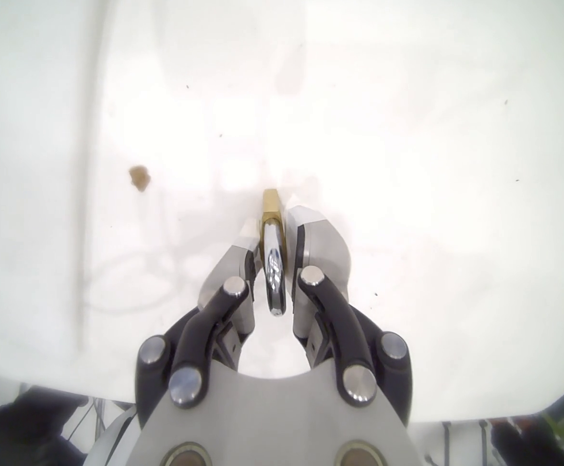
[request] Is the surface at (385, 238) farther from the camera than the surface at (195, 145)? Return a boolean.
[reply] True
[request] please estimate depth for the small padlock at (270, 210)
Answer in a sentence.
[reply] The small padlock at (270, 210) has a depth from the camera of 11.8 cm.
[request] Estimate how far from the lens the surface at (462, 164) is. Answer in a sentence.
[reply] The surface at (462, 164) appears at a camera distance of 13.1 cm.
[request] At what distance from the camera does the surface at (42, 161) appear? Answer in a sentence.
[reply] The estimated depth of the surface at (42, 161) from the camera is 11.8 cm.
